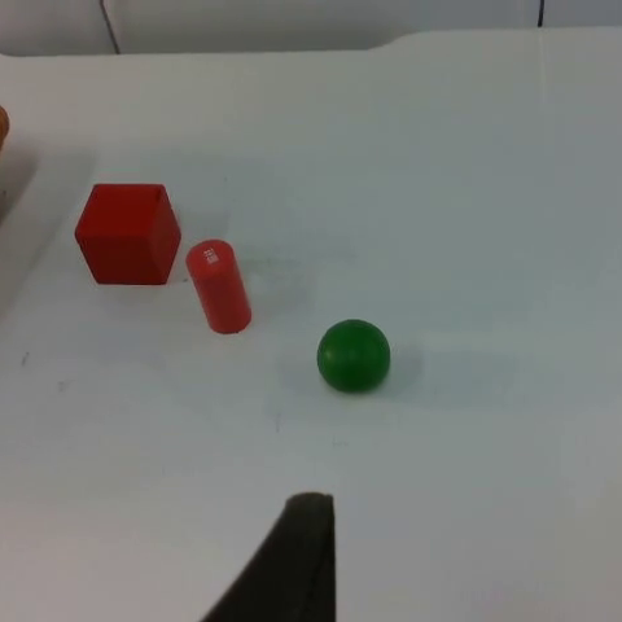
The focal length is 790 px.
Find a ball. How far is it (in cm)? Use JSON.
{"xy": [353, 357], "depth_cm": 45.3}
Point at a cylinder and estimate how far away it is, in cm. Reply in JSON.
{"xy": [219, 287], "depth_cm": 47.8}
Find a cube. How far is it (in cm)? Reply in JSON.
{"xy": [128, 232], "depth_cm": 50.5}
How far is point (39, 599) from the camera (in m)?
0.406
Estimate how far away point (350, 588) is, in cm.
39.8
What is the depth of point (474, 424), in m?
0.456
